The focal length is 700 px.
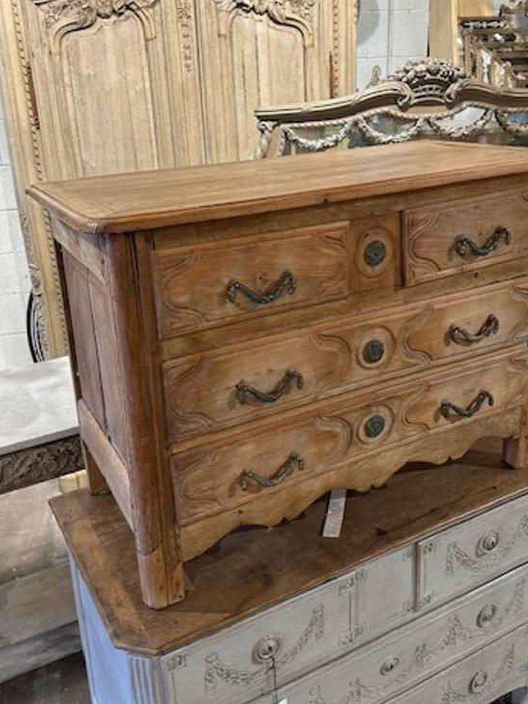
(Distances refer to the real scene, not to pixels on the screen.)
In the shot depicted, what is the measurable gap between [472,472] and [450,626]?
1.05 ft

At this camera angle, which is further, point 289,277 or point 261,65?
point 261,65

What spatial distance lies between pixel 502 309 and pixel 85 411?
2.67ft

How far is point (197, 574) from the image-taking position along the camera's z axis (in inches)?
49.0

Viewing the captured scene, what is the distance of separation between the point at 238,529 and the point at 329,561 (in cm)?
20

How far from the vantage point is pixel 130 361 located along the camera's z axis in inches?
38.3

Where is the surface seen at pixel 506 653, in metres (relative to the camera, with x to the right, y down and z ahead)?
(0.55, 0.68, 1.61)

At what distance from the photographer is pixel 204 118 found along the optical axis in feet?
9.31

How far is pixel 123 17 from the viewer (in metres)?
2.63

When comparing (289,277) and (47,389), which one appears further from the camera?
(47,389)

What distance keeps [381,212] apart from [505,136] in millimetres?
1635

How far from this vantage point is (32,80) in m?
2.59

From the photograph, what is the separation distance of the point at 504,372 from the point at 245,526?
585 mm

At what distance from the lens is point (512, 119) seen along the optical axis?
247 centimetres

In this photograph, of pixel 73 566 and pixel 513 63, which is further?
pixel 513 63

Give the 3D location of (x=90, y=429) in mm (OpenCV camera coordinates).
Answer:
(-326, 146, 1329)

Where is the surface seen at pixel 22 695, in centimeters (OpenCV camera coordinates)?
(-63, 90, 189)

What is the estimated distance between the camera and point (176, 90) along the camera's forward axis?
276 cm

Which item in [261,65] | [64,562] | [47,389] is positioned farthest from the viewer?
[261,65]

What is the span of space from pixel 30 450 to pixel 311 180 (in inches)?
39.7

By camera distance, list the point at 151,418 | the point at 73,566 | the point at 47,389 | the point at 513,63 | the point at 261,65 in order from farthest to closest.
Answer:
the point at 513,63
the point at 261,65
the point at 47,389
the point at 73,566
the point at 151,418

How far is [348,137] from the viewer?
241 centimetres

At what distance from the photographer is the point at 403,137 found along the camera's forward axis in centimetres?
241
